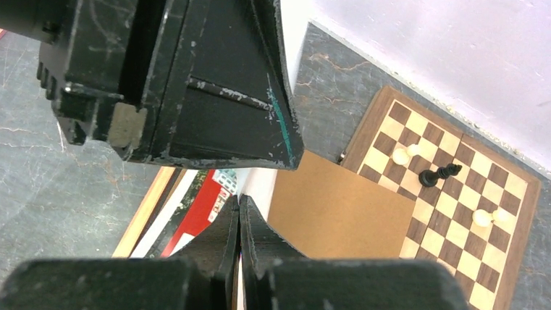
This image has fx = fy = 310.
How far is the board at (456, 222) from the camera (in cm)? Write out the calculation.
Real size ≈ 29.0 cm
Edges: (345, 151), (519, 263)
Apparent size = sqrt((519 - 345)^2 + (263 - 151)^2) = 207 px
Depth = focal length * real size / apparent size = 310 * 29.0 / 207 = 43.4 cm
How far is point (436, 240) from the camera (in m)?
0.43
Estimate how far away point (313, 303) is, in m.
0.03
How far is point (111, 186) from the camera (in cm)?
41.0
